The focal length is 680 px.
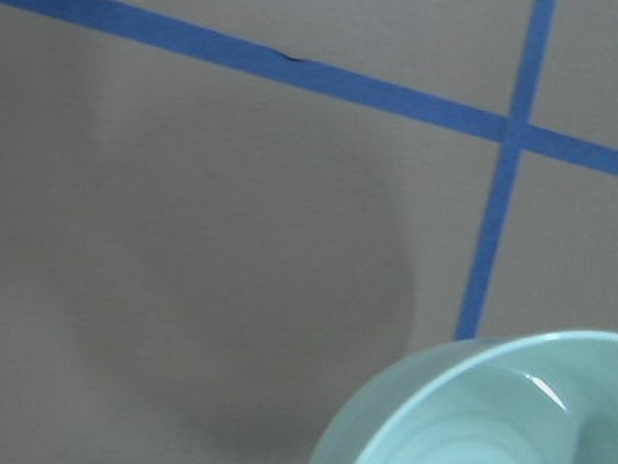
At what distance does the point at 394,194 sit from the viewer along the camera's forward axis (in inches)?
9.83

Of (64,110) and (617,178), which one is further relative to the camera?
(617,178)

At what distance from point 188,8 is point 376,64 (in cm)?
6.9

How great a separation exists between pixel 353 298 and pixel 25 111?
0.128 metres

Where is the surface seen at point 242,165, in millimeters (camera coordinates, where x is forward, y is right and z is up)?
(227, -22, 22)

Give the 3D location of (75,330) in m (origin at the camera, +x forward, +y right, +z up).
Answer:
(0.212, -0.075, -0.032)

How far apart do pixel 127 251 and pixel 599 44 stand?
200mm

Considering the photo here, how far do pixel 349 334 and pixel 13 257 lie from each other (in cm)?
11.9

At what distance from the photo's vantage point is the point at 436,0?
24.6 centimetres

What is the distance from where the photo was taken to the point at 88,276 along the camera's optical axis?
212 millimetres

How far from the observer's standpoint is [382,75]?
24.2 cm

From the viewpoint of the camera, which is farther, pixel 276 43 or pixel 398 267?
pixel 398 267

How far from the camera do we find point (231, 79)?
221mm

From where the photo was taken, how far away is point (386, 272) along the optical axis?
0.252 m

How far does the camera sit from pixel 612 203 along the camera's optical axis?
0.288m

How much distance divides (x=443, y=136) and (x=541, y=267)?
7.0 centimetres

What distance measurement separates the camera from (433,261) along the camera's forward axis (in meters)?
0.259

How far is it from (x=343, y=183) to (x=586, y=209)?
10.9cm

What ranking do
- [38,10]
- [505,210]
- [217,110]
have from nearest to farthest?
1. [38,10]
2. [217,110]
3. [505,210]

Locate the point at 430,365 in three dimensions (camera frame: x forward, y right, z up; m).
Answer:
(0.177, 0.031, -0.034)

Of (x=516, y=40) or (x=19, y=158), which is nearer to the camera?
(x=19, y=158)

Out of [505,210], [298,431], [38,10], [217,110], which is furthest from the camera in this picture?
[505,210]

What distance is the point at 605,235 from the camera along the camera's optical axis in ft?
0.948
